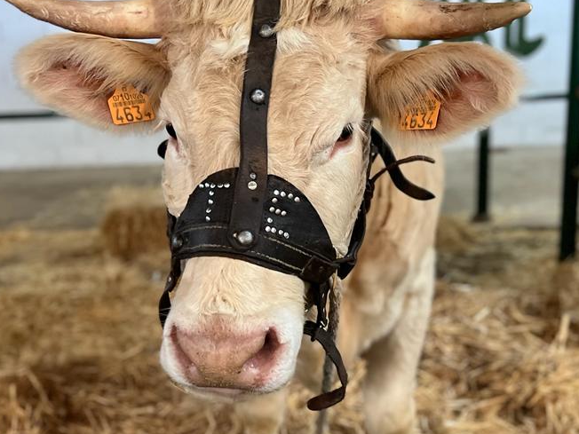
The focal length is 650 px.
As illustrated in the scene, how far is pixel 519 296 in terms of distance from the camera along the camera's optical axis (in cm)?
343

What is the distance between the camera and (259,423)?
206 cm

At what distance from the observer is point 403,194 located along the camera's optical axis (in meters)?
1.82

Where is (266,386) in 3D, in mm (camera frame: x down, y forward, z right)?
(265, 1026, -34)

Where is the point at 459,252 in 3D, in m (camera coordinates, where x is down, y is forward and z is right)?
(0.24, 4.33, 1.15)

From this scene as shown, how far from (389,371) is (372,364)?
7cm

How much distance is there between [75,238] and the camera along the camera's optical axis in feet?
16.6

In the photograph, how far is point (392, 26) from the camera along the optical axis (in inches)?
50.8

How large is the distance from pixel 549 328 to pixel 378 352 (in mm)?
1327

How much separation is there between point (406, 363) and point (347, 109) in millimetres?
1139

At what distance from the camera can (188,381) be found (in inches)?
40.9

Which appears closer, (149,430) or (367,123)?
(367,123)

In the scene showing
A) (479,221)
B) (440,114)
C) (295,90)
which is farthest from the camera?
(479,221)

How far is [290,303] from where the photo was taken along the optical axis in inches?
42.3

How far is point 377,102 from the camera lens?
4.36 feet

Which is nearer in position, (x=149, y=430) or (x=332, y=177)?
(x=332, y=177)

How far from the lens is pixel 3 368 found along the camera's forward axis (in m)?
2.85

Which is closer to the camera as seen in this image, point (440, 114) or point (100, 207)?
point (440, 114)

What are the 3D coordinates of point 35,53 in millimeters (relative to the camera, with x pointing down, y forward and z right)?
(-346, 1402, -536)

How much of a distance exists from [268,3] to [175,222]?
1.49 ft

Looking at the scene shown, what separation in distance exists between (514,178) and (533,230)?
1889 mm

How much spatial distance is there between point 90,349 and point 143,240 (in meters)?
1.54

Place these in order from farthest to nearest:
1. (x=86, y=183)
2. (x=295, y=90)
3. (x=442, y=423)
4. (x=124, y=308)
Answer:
(x=86, y=183)
(x=124, y=308)
(x=442, y=423)
(x=295, y=90)
